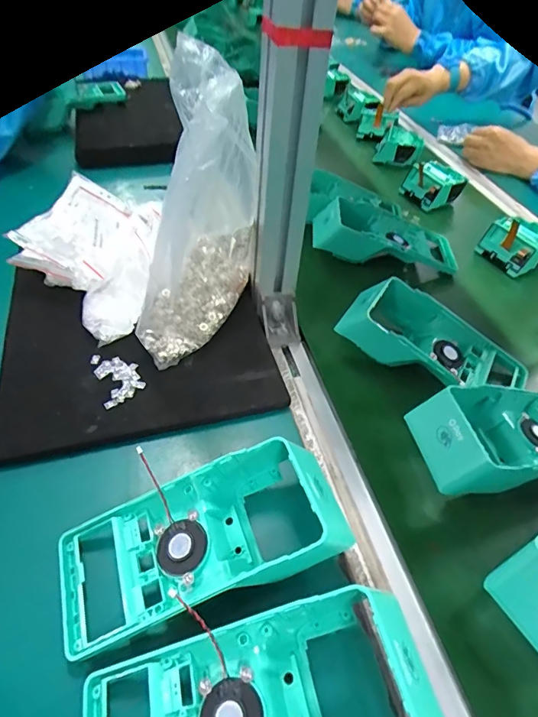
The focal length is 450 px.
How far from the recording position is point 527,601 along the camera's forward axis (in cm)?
28.5

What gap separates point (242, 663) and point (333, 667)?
60 mm

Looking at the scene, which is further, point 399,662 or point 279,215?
point 279,215

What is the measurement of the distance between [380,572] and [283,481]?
9.4 centimetres

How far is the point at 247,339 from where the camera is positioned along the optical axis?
45.0 centimetres

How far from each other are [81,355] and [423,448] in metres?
0.319

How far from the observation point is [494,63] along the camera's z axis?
2.837 feet

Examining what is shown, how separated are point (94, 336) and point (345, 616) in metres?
0.324

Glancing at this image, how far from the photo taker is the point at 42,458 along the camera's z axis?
0.360 metres

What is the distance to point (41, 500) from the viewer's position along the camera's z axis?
35.2cm

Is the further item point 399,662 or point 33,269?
point 33,269

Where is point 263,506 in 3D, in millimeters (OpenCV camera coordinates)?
(-4, 114, 344)

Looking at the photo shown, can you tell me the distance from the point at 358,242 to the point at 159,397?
0.313m

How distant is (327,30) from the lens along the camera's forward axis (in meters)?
0.313

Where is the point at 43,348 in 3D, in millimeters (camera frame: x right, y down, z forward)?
(-213, -9, 422)

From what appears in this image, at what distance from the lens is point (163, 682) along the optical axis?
0.250 metres

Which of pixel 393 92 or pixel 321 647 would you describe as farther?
pixel 393 92

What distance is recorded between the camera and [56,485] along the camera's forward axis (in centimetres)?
35.9

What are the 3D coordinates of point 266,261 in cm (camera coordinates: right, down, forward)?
(-0.3, -9.6, 44.5)

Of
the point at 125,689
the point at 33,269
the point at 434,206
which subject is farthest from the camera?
the point at 434,206

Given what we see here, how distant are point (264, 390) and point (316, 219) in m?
0.288

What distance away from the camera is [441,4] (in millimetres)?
1225

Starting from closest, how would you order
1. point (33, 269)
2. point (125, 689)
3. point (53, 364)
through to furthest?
point (125, 689)
point (53, 364)
point (33, 269)
